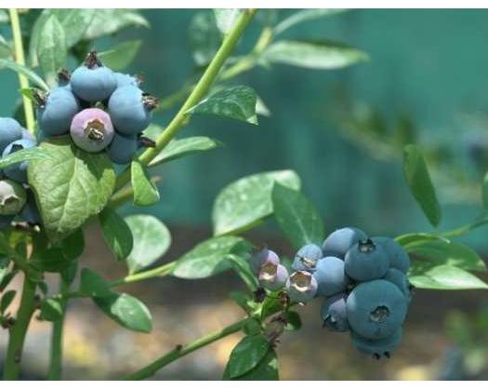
Q1. From this photo, how wide is the blueberry at (375, 309)?
A1. about 1.6 centimeters

Q2. dist the blueberry at (375, 309) to the blueberry cluster at (348, 285)?
A2. about 1.9 centimeters

Q3. Tell me how wide the green leaf at (70, 185) is.
A3. about 2.7 centimeters

Q4. What's the physical length of the blueberry cluster at (348, 285)?
A4. about 4.3 centimeters

